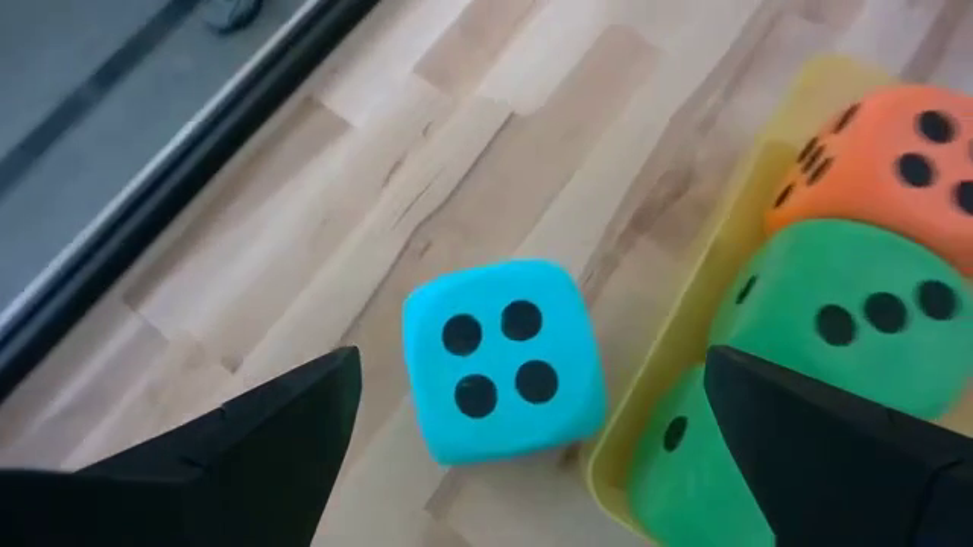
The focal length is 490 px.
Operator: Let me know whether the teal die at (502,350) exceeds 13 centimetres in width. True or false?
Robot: false
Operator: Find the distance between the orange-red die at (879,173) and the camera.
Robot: 21.4 centimetres
